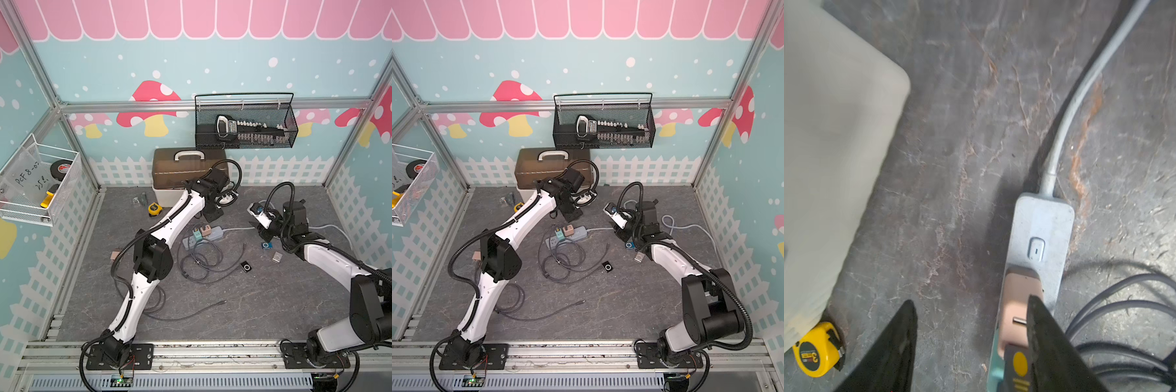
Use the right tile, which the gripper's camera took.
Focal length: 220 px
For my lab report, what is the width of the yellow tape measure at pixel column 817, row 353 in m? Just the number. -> 0.064
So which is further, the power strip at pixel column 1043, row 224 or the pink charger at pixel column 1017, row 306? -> power strip
